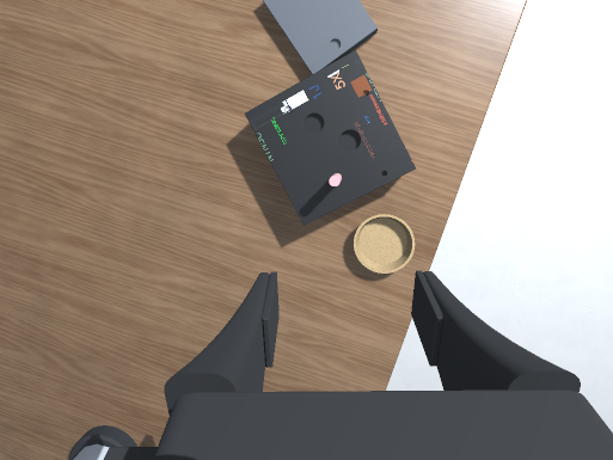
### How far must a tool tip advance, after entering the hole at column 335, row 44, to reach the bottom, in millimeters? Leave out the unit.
3

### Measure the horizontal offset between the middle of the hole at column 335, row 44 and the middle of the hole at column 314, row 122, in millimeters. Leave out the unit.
86

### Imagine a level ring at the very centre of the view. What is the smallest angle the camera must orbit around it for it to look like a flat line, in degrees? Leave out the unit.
77

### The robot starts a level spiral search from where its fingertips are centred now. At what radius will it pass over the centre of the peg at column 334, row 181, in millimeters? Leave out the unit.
27

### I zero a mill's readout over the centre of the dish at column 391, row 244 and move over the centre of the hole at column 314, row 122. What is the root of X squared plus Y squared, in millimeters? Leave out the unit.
149

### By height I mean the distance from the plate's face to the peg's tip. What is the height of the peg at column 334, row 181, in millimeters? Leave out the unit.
44

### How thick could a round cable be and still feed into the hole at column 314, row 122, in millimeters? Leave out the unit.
20

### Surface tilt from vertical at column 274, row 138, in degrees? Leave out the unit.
90

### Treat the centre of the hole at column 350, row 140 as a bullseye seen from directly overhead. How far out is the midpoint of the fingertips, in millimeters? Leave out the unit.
61

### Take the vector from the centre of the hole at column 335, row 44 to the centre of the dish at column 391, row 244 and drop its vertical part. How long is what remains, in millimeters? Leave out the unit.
220

